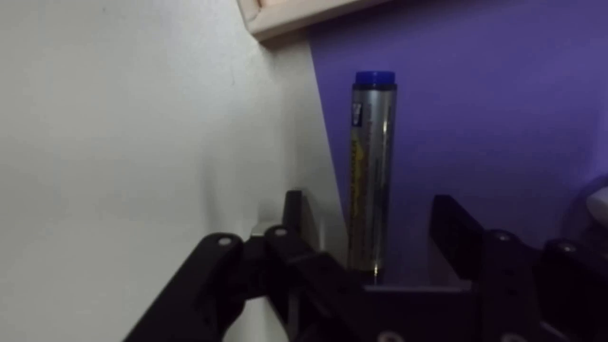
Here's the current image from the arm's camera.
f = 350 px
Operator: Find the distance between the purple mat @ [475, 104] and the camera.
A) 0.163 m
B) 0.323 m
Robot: A) 0.163 m
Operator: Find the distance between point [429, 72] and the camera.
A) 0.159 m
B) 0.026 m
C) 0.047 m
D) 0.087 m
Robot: A) 0.159 m
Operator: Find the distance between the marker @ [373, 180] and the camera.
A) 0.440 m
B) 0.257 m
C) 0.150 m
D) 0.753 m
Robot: C) 0.150 m
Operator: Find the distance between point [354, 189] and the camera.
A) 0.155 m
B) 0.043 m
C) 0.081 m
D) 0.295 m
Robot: A) 0.155 m
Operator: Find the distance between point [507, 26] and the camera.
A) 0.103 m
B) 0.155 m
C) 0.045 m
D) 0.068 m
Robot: B) 0.155 m
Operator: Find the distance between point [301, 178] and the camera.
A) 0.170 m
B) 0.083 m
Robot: A) 0.170 m
